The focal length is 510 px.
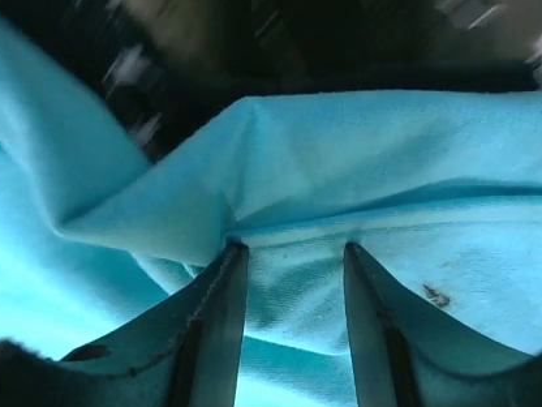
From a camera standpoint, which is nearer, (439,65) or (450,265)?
(439,65)

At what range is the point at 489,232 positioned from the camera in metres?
0.138

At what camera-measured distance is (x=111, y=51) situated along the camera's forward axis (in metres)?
0.114

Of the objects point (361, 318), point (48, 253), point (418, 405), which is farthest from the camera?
point (48, 253)

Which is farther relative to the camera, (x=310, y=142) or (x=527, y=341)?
(x=527, y=341)

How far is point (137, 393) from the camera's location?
5.4 centimetres

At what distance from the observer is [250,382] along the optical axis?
0.171 meters

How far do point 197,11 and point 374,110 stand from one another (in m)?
0.045

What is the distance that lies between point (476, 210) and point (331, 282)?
0.046m

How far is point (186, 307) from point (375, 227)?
0.199ft

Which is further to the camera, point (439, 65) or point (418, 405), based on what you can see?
point (439, 65)

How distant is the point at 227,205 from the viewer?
134mm

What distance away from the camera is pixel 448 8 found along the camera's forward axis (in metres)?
0.108

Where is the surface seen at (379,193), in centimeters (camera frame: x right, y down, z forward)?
(2.9, -0.3, 13.2)

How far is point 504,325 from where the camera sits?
0.164 m

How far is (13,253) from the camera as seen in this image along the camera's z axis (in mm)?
138

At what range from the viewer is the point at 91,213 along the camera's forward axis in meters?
0.123

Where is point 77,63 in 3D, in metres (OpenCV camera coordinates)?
(-0.043, -0.031, 0.116)

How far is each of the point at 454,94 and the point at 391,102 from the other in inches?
0.61

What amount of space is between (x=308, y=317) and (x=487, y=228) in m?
0.060

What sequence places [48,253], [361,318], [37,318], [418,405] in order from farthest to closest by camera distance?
[37,318]
[48,253]
[361,318]
[418,405]

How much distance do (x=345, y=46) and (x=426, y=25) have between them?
0.061ft

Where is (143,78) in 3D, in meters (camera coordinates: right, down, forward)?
(-0.029, -0.029, 0.118)
